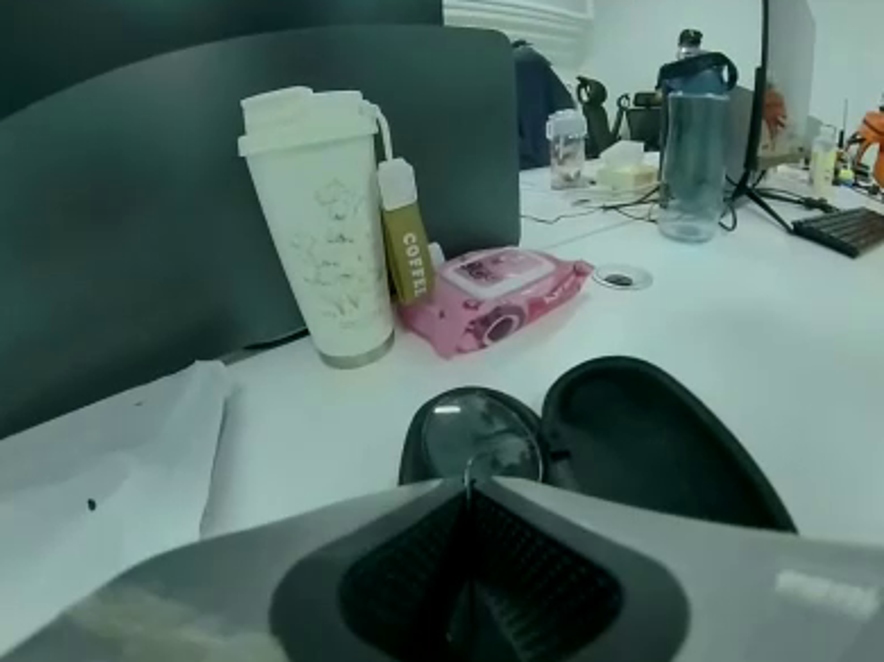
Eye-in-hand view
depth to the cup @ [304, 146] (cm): 17
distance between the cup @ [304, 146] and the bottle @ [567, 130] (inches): 27
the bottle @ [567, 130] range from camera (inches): 27
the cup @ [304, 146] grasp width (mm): 69
